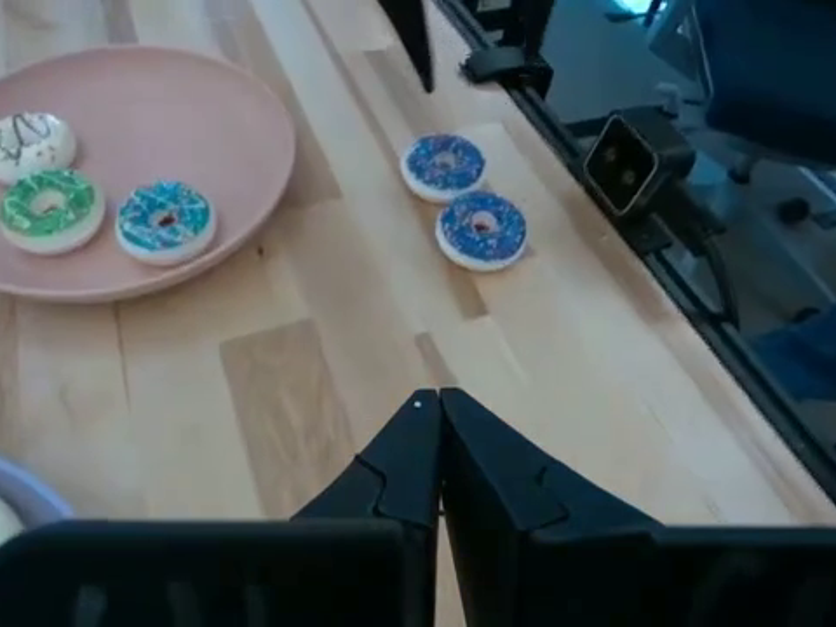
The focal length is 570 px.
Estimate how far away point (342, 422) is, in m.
0.252
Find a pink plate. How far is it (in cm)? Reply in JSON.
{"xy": [171, 115], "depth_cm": 34.6}
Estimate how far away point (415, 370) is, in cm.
26.9
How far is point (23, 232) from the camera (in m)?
0.271
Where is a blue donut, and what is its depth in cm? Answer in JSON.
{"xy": [481, 223], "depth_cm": 31.0}
